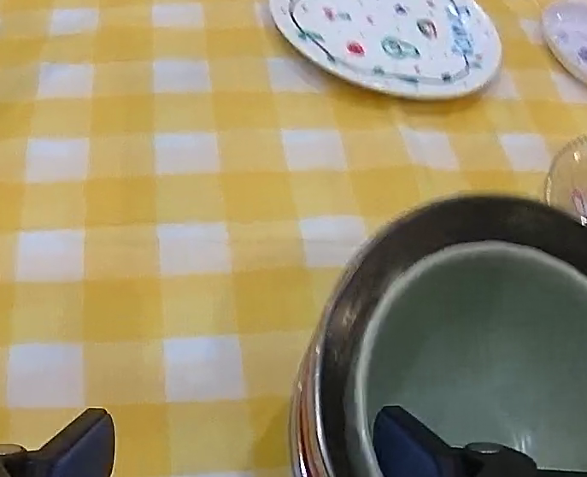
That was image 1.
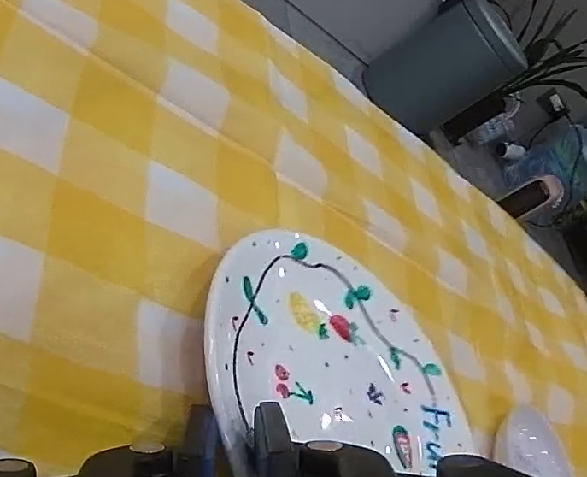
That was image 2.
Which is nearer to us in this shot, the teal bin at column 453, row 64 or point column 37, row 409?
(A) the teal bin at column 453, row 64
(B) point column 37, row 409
(B) point column 37, row 409
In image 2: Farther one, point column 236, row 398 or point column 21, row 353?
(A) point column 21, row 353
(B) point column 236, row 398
(B) point column 236, row 398
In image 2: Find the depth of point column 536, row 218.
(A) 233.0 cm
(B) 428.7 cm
(A) 233.0 cm
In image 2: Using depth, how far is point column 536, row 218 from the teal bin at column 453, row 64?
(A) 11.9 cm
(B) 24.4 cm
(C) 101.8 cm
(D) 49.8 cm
(C) 101.8 cm
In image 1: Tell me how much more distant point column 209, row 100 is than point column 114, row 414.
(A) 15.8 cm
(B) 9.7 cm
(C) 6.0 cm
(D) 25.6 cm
(B) 9.7 cm
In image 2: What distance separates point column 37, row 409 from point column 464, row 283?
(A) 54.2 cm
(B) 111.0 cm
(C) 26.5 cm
(C) 26.5 cm
